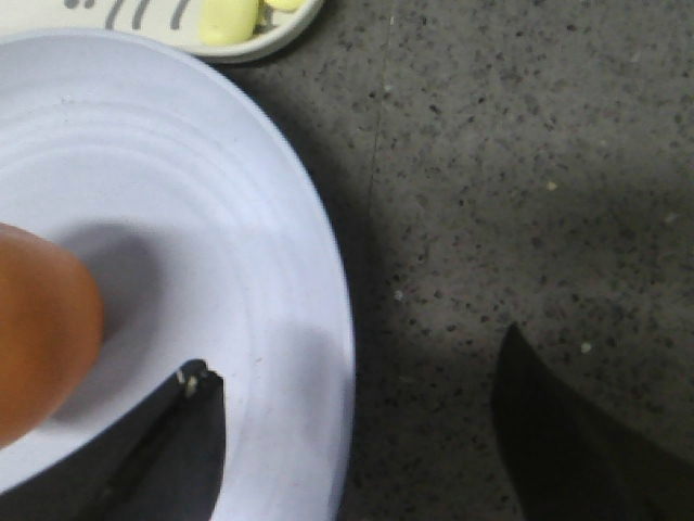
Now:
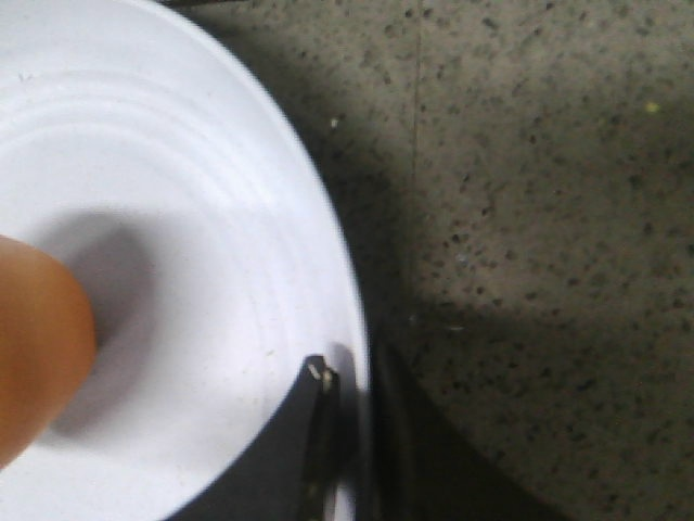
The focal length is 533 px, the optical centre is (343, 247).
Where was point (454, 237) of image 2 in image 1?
[395, 276]
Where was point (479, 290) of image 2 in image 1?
[411, 321]
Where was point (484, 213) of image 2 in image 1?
[420, 258]
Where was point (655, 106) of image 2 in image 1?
[554, 185]
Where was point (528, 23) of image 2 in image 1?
[464, 112]
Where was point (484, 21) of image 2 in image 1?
[430, 107]
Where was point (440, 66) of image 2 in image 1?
[394, 139]
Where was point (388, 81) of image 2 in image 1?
[351, 147]
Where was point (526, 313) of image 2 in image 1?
[447, 341]
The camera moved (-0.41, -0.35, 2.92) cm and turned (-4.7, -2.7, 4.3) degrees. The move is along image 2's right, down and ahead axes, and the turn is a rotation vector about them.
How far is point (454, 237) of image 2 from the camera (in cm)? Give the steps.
Match in image 1: (395, 276)
Lens distortion: small
Corrected for the turn = (395, 276) rotated by (4.7, 2.7, -4.3) degrees = (421, 227)
Shift in x = 421 - 454 = -33 px
Pixels from centre = 421 - 343 = 78 px
Depth = (focal length × move right - pixels from centre × move ahead) / shift = (533 × (-0.41) - 78 × 2.92) / (-33) = (-218.53 - 227.76) / (-33) = -446.29 / (-33) = 13.5 cm
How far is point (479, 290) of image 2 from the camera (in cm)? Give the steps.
Match in image 1: (411, 321)
Lens distortion: small
Corrected for the turn = (411, 321) rotated by (4.7, 2.7, -4.3) degrees = (440, 271)
Shift in x = 440 - 479 = -39 px
Pixels from centre = 440 - 343 = 97 px
Depth = (focal length × move right - pixels from centre × move ahead) / shift = (533 × (-0.41) - 97 × 2.92) / (-39) = (-218.53 - 283.24) / (-39) = -501.77 / (-39) = 12.9 cm
